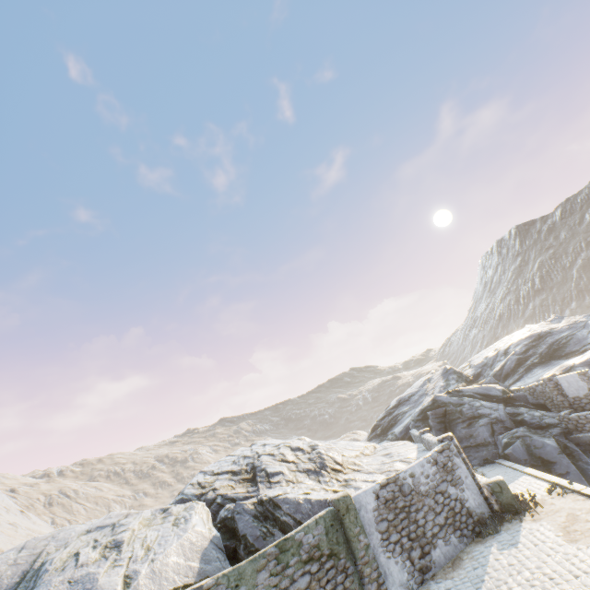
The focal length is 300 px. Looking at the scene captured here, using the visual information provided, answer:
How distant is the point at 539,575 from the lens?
7852 millimetres

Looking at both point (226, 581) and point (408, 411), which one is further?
point (408, 411)

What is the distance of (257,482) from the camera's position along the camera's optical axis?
1623 cm

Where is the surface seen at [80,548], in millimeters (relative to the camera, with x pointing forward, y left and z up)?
(10859, 7890, -9315)

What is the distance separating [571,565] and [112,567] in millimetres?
13222

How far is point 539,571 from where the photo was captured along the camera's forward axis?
315 inches

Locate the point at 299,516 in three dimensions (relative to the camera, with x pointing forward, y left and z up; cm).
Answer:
(1141, -16, -857)

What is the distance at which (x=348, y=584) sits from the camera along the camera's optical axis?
891 cm

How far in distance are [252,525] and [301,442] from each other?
11.2 metres

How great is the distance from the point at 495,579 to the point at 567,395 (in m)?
14.7

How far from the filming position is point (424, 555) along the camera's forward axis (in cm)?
1003

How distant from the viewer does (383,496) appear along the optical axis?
10.7 meters

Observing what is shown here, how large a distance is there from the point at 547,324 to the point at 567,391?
1785cm

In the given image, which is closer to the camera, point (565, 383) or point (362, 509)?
point (362, 509)

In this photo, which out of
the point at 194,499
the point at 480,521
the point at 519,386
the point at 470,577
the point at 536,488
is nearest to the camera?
the point at 470,577

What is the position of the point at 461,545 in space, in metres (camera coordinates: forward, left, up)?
(10.61, -5.98, -9.00)

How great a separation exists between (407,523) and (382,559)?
4.93ft

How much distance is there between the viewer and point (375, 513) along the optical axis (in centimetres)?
1023

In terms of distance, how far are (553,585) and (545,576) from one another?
446 millimetres

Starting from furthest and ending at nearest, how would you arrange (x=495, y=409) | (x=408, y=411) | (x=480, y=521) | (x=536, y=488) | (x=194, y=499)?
(x=408, y=411)
(x=495, y=409)
(x=194, y=499)
(x=536, y=488)
(x=480, y=521)

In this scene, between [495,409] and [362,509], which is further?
[495,409]

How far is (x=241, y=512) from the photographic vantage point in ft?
39.5

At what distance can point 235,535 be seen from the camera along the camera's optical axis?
1181 cm
